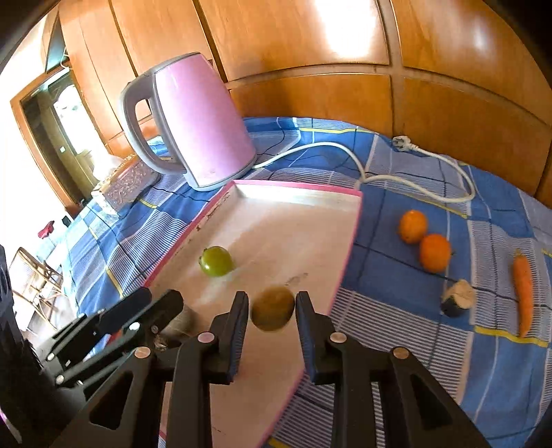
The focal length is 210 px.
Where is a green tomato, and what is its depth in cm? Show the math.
Position in the image: (217, 261)
Endpoints: (209, 247), (222, 276)
Size in the image = sqrt((222 - 209)^2 + (276 - 247)^2) = 32 px
True size: about 3.3 cm
Depth = focal length * true size / size in the image = 210 * 3.3 / 32 = 21.7 cm
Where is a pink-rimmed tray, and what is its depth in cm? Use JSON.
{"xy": [296, 193], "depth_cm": 26.2}
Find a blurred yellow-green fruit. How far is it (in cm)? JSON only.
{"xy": [273, 307], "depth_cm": 10.4}
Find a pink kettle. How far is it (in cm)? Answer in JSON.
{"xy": [193, 121], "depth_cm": 26.8}
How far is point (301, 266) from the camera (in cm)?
20.9
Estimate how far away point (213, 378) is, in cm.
6.2
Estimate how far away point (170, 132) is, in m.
0.271
